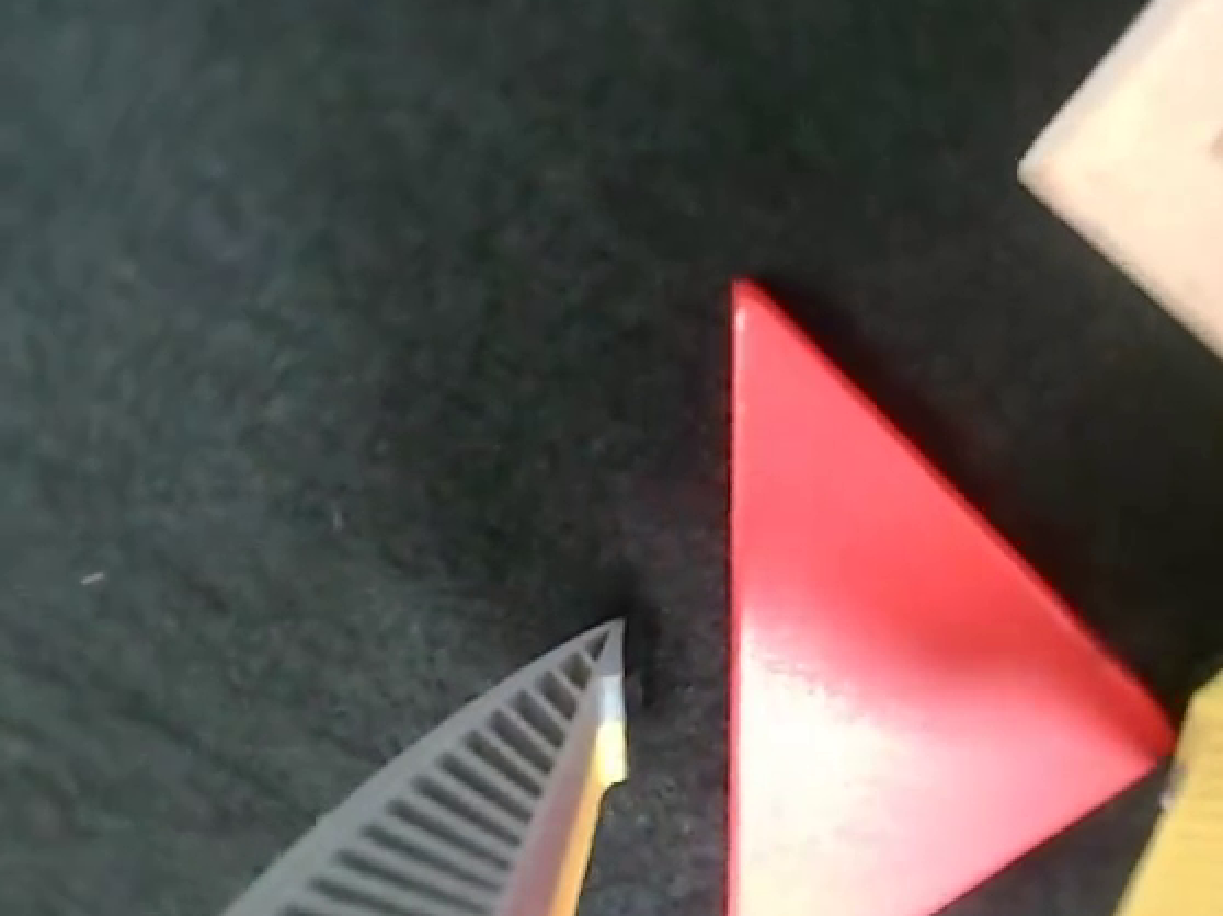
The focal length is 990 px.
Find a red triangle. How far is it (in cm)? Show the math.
Pixel: (875, 708)
Edge pixels: (730, 659), (1118, 664)
Span in the image = √((1118 − 730)² + (664 − 659)²) = 388 px
True span ≈ 3.9 cm
Depth = focal length × true span / span in the image = 990 × 3.9 / 388 = 10.0 cm
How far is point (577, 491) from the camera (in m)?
0.099
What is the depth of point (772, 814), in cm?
11.1
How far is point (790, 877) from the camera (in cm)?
11.4
